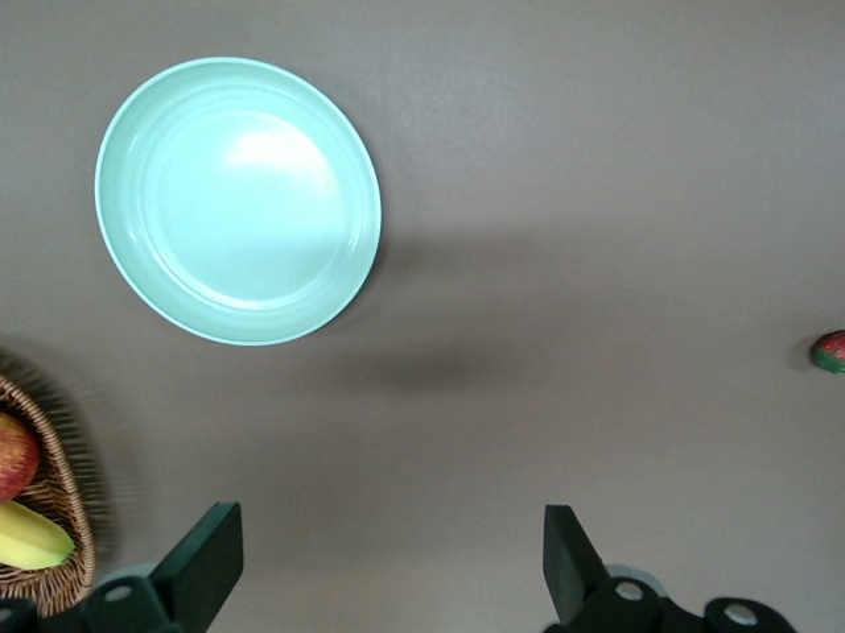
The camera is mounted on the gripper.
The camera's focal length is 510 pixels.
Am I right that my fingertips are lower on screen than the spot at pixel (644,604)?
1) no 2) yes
1)
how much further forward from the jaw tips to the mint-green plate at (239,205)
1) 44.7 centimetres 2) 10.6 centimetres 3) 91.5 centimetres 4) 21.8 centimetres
4)
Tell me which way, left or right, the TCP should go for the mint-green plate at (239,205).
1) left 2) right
1)
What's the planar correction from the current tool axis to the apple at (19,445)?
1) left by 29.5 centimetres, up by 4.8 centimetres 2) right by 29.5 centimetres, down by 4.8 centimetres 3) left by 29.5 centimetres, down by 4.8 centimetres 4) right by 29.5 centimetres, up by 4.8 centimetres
3)
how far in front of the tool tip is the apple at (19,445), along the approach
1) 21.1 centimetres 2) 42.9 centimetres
1)
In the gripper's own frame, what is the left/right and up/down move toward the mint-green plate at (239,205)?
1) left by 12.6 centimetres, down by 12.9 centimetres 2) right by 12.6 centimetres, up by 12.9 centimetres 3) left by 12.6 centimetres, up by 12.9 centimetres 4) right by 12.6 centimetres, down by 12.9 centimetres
3)
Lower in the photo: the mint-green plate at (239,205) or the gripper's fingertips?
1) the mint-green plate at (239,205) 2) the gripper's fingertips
2)
